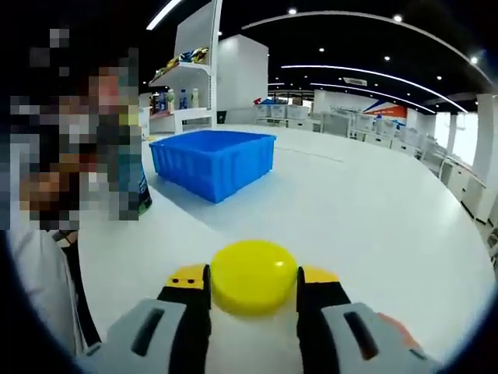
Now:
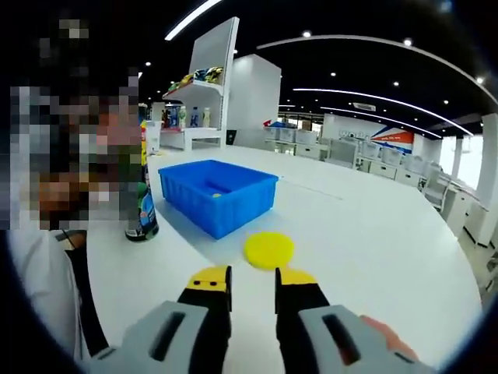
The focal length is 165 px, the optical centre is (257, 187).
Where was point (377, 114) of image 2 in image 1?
[368, 89]
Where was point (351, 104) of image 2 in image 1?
[341, 79]
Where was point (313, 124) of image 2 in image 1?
[304, 101]
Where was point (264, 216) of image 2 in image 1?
[263, 179]
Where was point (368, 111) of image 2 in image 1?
[359, 86]
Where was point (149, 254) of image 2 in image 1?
[141, 228]
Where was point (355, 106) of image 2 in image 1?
[345, 81]
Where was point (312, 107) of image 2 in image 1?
[302, 83]
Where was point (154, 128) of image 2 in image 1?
[143, 114]
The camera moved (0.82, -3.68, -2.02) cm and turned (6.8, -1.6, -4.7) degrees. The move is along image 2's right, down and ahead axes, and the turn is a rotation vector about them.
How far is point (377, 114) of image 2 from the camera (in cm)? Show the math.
Same point in image 1: (368, 89)
Lens distortion: too large to triangulate
Depth by eye ≈ 454.5 cm
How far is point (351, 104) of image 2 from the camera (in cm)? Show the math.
Same point in image 1: (341, 79)
Lens distortion: too large to triangulate
Depth by eye ≈ 464.9 cm
